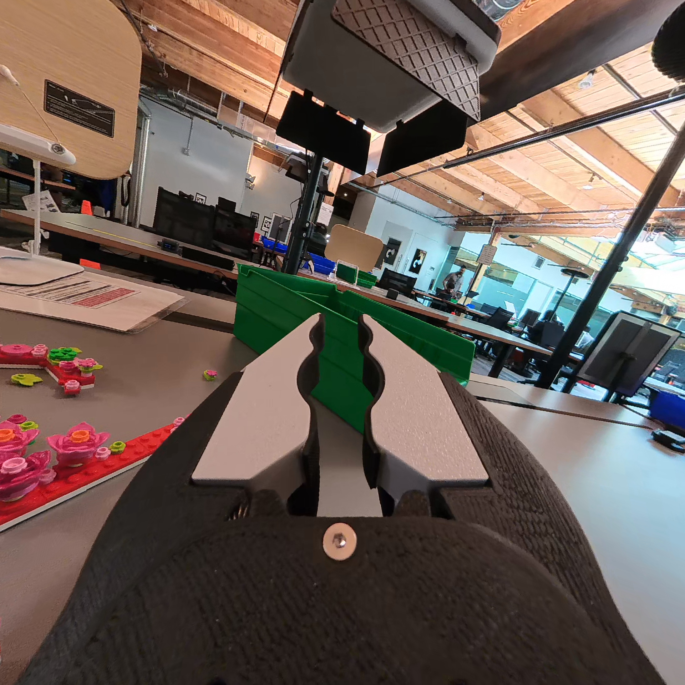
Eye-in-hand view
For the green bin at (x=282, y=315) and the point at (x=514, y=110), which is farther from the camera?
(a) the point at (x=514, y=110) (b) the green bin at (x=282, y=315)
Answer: a
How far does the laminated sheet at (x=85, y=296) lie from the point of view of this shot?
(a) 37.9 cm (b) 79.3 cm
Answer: a
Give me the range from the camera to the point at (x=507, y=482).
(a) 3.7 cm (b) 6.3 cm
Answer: b
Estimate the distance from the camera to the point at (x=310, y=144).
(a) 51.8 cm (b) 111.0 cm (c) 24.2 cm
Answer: a
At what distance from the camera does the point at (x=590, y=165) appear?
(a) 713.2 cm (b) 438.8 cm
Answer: b
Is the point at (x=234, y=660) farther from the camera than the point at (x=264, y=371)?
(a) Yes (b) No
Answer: b
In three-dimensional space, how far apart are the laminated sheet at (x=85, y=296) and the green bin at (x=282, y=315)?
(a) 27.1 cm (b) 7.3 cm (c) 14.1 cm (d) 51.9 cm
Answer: a
